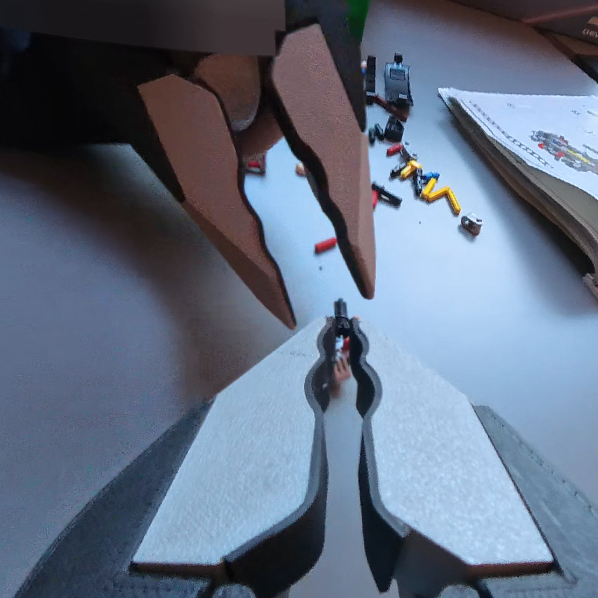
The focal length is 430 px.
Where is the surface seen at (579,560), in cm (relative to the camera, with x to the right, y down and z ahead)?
(4.2, 3.9, 5.5)

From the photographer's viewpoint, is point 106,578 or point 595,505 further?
point 595,505

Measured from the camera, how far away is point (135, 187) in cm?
30.1

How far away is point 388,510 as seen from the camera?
0.07 meters

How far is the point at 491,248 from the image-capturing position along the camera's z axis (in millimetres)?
288

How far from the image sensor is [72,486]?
16.8cm

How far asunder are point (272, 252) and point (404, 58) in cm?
33.8

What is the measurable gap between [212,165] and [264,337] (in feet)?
0.28

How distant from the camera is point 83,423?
187 millimetres

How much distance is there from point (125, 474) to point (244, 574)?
3.1cm

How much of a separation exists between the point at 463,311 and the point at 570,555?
0.20 m

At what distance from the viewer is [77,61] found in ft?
0.57

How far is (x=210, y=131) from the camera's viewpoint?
17.5 cm

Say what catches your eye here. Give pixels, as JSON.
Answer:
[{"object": "thin black pin", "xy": [339, 314]}]

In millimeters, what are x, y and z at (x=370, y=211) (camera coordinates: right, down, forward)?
(31, -34, 184)

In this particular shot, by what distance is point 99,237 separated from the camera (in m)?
0.27
